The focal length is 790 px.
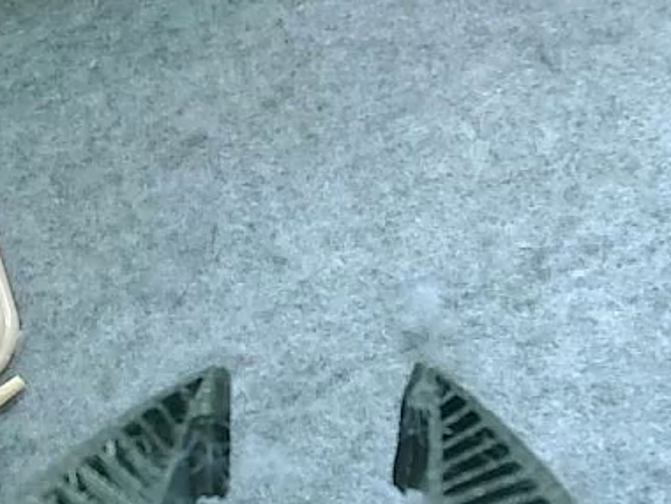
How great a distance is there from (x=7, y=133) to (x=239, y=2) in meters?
0.098

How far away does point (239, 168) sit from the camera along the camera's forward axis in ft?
0.863

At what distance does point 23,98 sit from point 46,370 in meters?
0.108

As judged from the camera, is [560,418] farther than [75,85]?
No

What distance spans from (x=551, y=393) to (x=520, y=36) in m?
0.126

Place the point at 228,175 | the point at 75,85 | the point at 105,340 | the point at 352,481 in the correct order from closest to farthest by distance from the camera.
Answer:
the point at 352,481 < the point at 105,340 < the point at 228,175 < the point at 75,85

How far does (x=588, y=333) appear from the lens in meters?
0.227

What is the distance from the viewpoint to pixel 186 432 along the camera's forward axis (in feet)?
0.369

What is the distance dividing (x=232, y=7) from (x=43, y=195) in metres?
0.099

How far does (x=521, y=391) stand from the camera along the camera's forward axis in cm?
22.1

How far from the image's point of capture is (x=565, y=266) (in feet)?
0.779

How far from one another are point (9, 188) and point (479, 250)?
15.9 centimetres

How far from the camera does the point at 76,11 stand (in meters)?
0.303

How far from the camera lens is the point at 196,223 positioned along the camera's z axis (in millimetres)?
255

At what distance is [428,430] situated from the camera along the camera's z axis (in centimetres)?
11.2

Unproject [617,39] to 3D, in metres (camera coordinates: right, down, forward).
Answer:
(0.094, -0.071, 0.273)

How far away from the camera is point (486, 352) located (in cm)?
22.7

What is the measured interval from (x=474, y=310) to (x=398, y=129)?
0.223 feet

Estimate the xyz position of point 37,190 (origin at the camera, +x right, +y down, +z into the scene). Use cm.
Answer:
(-10.2, -2.1, 26.7)

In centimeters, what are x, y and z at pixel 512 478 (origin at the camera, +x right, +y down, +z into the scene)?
(2.2, 2.8, 10.1)

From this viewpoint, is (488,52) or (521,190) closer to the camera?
(521,190)

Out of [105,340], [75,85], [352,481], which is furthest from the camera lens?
[75,85]
